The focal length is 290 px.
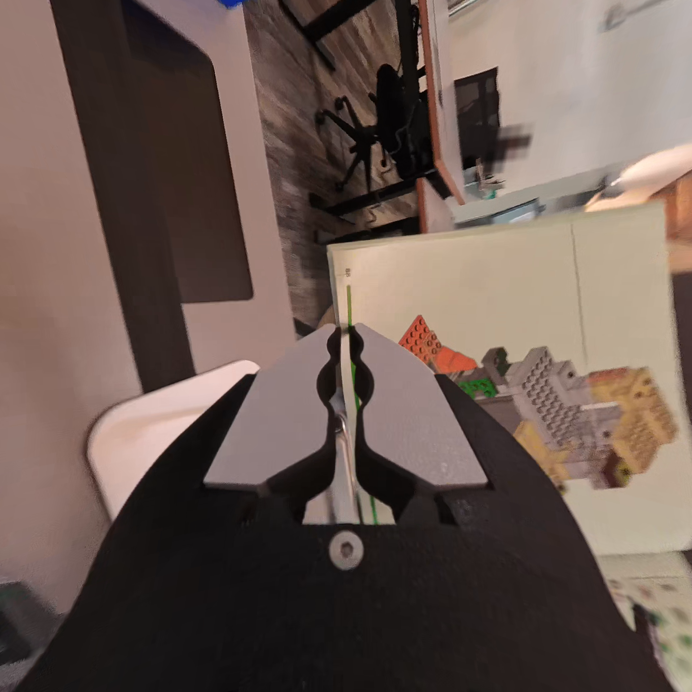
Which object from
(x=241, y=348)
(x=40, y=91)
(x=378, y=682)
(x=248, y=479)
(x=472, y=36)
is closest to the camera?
(x=378, y=682)

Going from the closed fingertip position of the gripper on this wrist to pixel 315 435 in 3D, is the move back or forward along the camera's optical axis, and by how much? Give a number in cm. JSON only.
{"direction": "back", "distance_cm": 7.0}

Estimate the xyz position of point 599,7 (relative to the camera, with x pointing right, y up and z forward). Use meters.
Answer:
(2.606, 3.472, 2.980)

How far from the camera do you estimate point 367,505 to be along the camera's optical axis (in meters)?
0.165

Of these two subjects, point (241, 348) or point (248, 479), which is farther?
point (241, 348)

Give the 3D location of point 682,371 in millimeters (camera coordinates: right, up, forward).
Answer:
(181, -14, 156)

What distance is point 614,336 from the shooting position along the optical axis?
151 mm

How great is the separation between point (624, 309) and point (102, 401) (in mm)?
332

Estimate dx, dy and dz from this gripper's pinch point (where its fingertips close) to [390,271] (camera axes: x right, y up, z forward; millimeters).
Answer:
(24, 31, 12)

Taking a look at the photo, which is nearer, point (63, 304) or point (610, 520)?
point (610, 520)

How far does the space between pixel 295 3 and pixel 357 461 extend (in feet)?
8.352

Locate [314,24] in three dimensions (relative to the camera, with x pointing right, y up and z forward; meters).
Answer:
(-0.185, 1.862, 1.683)

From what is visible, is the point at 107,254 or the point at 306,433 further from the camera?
the point at 107,254

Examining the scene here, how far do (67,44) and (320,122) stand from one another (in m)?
1.974

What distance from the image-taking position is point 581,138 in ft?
10.631

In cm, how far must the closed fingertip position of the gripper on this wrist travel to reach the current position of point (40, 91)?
26.0

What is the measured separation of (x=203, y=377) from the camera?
10.84 inches

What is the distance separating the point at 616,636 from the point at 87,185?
0.324 metres

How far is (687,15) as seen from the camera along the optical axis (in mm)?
2738

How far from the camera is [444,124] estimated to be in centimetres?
139.2

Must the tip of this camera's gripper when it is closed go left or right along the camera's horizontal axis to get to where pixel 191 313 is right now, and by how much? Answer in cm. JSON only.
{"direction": "left", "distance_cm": 14.6}

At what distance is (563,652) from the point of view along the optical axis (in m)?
0.039

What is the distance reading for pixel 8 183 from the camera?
0.580 feet

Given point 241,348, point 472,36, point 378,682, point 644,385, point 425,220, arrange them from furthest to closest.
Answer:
point 472,36 > point 425,220 > point 241,348 > point 644,385 > point 378,682

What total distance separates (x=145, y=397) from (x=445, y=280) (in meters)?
0.239

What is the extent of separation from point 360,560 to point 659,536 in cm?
21.3

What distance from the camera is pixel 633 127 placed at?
304.5cm
